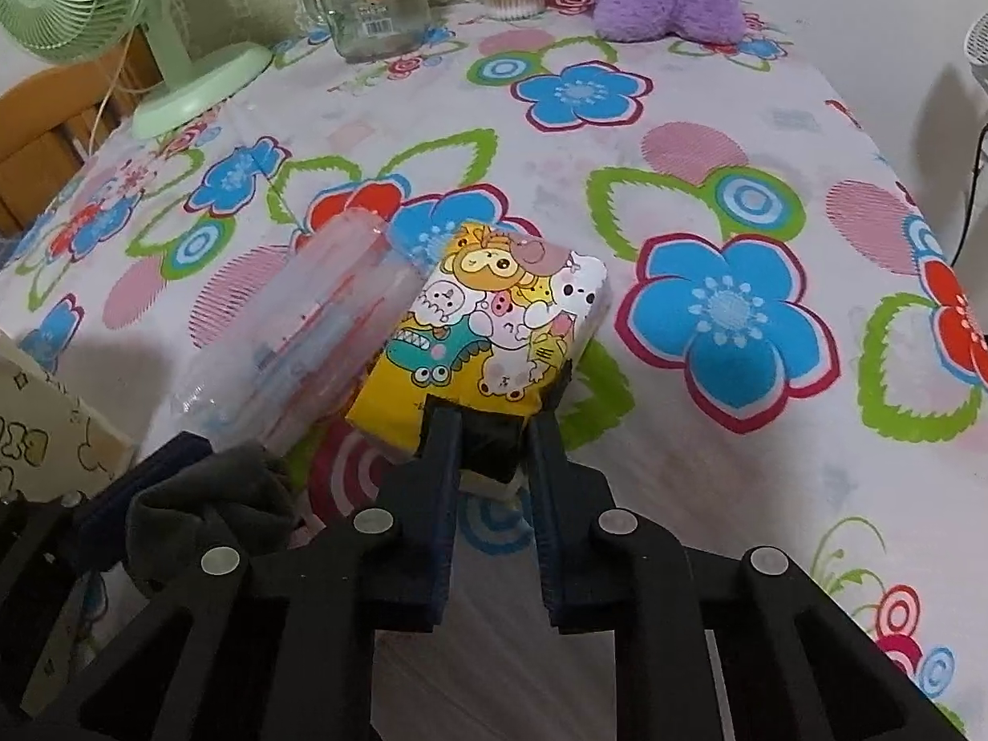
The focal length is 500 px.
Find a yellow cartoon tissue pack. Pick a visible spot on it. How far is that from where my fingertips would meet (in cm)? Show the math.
Where the fingertips would meet: at (496, 439), depth ≈ 12.9 cm
Yellow cartoon tissue pack: at (507, 309), depth ≈ 13.7 cm
Ahead = object depth - fingertip depth = 13.7 - 12.9 = 0.8 cm
Right of the fingertips ≈ 0.3 cm
Down from the fingertips ≈ -3.5 cm
Total distance = √(ahead² + right² + down²) = √(0.8² + 0.3² + (-3.5)²) = 3.6 cm
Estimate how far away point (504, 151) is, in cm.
24.0
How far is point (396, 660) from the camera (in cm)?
10.4
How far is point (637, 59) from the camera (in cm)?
29.4
